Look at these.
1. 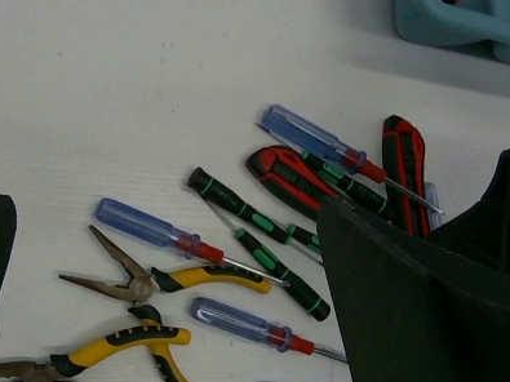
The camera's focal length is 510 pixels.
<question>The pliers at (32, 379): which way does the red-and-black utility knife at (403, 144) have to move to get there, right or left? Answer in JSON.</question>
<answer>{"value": "left"}</answer>
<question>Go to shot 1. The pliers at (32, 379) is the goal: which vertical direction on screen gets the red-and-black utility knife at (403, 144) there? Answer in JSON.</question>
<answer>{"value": "down"}</answer>
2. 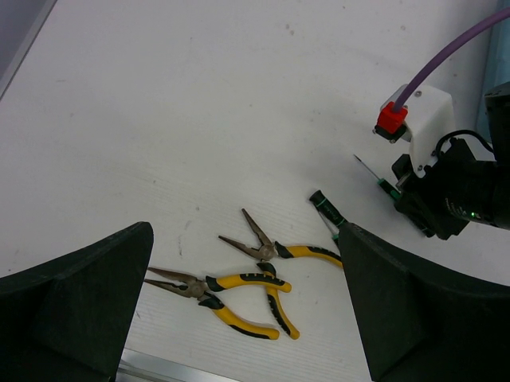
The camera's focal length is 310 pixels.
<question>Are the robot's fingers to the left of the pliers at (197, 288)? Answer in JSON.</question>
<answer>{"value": false}</answer>
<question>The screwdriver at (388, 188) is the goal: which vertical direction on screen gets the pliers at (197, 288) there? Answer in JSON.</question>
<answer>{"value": "up"}</answer>
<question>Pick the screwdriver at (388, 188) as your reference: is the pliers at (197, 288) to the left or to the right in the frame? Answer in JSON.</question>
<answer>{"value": "left"}</answer>
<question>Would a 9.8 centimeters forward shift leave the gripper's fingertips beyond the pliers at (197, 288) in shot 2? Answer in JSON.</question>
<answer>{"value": true}</answer>
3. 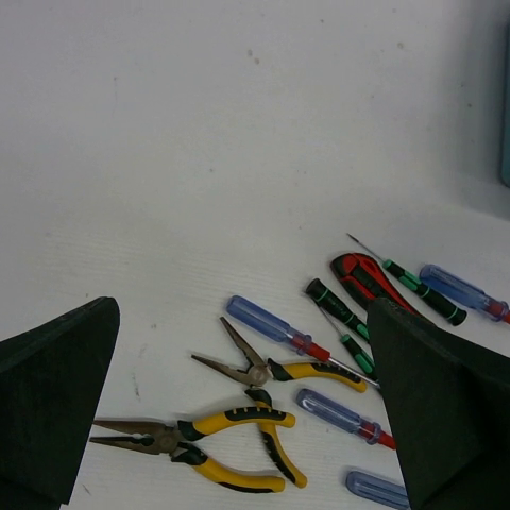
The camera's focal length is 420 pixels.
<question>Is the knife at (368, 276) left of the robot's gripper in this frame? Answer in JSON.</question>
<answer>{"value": false}</answer>
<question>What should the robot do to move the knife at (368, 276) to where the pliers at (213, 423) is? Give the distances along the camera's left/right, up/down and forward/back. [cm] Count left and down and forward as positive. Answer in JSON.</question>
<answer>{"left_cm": 14.1, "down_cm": 11.5, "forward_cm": -6.5}</answer>
